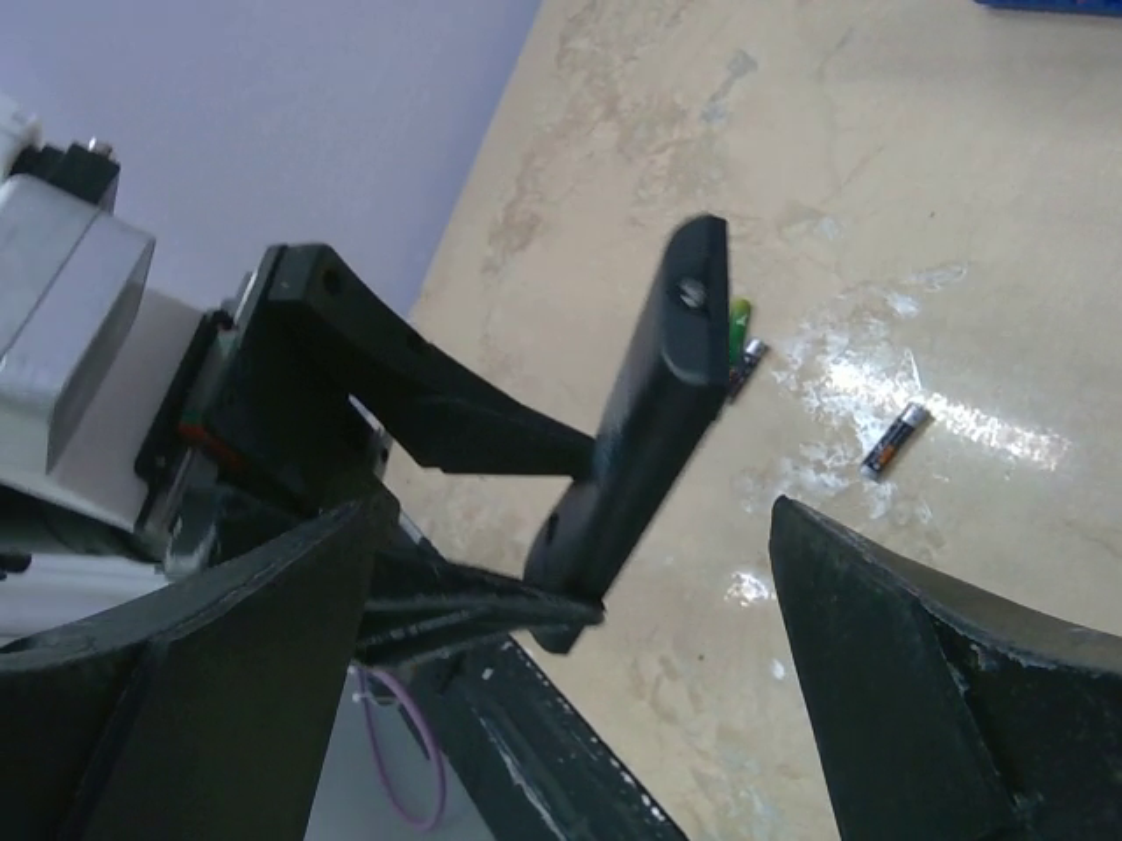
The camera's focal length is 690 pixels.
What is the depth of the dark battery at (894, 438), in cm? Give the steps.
Actual size ≈ 4.3 cm
Endpoints: (864, 476), (921, 407)
Size in the image = sqrt((921 - 864)^2 + (476 - 407)^2) = 89 px
Depth = focal length * actual size / size in the image = 690 * 4.3 / 89 = 33.3 cm
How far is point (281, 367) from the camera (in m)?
0.19
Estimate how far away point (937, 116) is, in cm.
37.4
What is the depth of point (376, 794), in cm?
58.8
